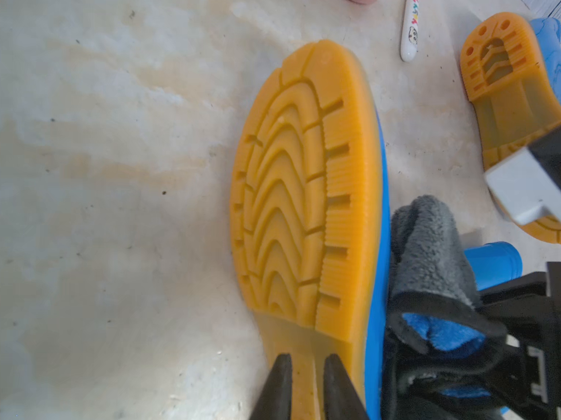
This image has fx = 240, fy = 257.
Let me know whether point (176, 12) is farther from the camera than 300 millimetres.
No.

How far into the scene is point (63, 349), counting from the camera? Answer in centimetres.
10.9 centimetres.

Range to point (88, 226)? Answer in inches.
4.6 inches.

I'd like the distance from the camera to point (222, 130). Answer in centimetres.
14.8 centimetres.

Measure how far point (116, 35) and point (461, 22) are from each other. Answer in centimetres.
36.2 centimetres.

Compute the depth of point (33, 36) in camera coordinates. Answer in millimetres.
118 millimetres.

